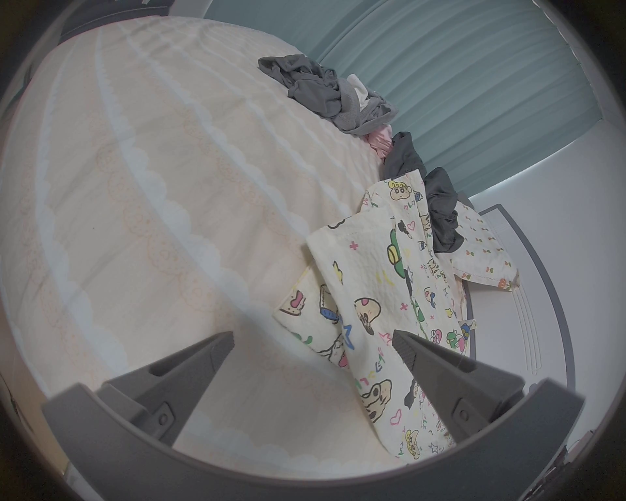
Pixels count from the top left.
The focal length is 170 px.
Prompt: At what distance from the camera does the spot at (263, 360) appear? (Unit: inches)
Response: 3.6

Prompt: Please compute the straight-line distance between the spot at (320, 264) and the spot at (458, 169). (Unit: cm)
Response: 172.5

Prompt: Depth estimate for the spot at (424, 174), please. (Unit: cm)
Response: 30.0

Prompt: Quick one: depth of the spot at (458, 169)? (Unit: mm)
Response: 1078

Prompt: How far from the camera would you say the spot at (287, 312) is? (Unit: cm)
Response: 10.7

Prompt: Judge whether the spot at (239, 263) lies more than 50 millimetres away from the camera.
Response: yes

